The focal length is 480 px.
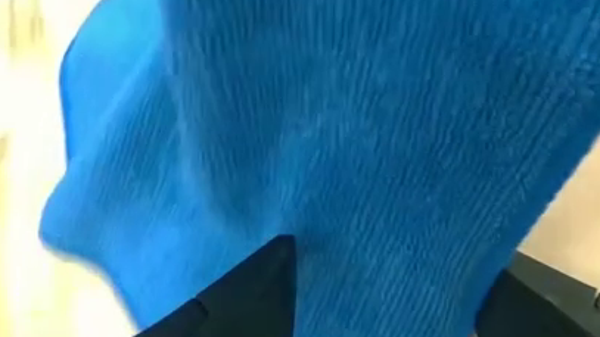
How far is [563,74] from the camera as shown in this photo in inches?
2.67

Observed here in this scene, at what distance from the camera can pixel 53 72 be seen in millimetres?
189

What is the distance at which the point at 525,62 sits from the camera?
7.1cm

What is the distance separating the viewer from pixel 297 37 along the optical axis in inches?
3.60

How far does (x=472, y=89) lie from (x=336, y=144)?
28 mm

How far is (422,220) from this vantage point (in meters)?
0.09

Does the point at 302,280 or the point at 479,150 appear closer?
the point at 479,150

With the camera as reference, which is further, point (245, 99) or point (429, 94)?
point (245, 99)

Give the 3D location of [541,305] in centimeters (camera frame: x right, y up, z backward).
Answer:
(3.8, -2.2, -7.2)

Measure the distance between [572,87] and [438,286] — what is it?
43mm

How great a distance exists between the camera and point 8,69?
8.35 inches

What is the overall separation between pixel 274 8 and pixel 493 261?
6.1 centimetres

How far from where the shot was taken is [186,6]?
0.09m

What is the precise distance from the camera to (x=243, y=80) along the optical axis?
0.325ft

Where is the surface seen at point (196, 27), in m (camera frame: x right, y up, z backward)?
(-0.020, 0.027, -0.095)

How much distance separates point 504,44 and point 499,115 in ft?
0.04

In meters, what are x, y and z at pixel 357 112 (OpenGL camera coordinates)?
(0.011, 0.010, -0.090)

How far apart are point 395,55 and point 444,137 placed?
1.7 centimetres

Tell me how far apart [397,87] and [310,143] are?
0.074 ft

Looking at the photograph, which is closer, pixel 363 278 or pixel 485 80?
pixel 485 80

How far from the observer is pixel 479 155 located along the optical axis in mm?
80
